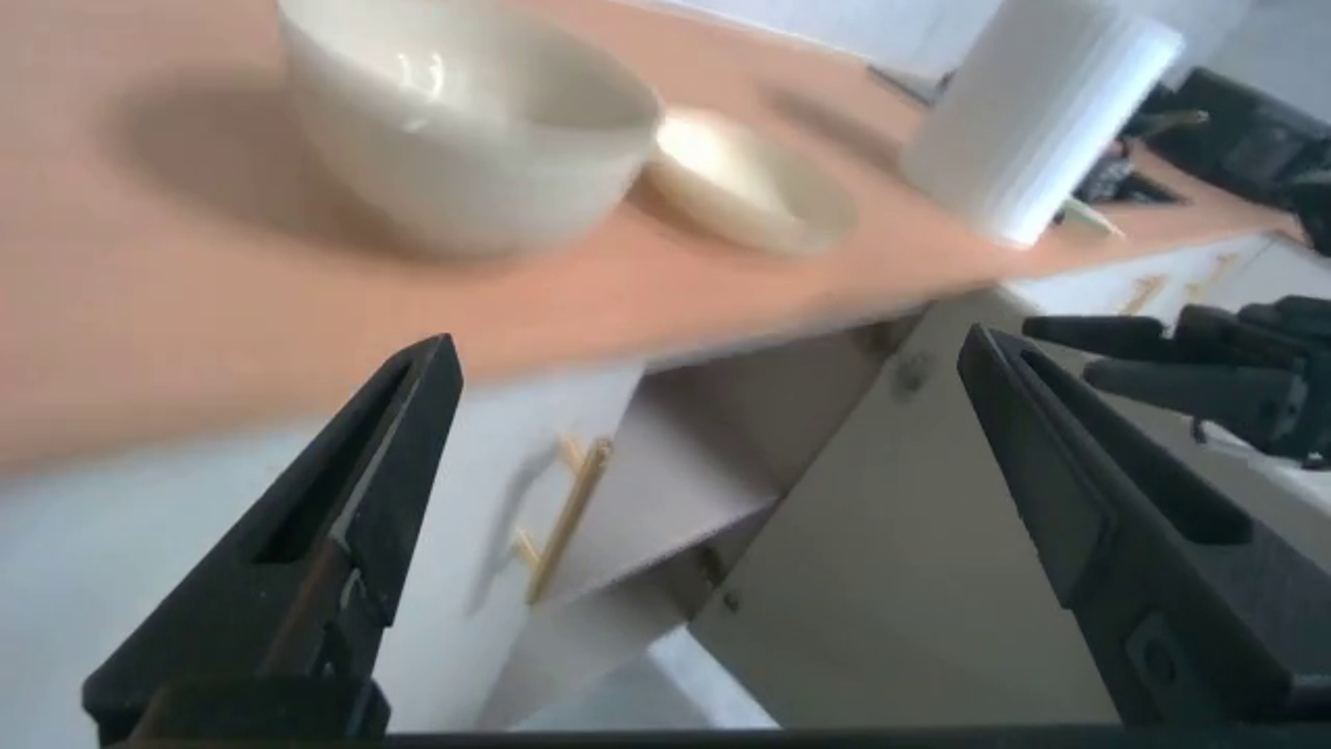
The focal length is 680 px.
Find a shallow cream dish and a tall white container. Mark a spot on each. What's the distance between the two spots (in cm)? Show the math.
Shallow cream dish: at (751, 177), depth ≈ 45.3 cm
Tall white container: at (1040, 105), depth ≈ 51.0 cm
Offset in the image plane ≈ 24.0 cm
Depth offset = 51.0 - 45.3 = 5.7 cm
Straight-line distance = sqrt(offset in the image plane^2 + depth offset^2) = sqrt(24.0^2 + 5.7^2) = 24.7 cm
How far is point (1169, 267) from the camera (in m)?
0.970
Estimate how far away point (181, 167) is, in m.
0.252
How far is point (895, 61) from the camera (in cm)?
132.1
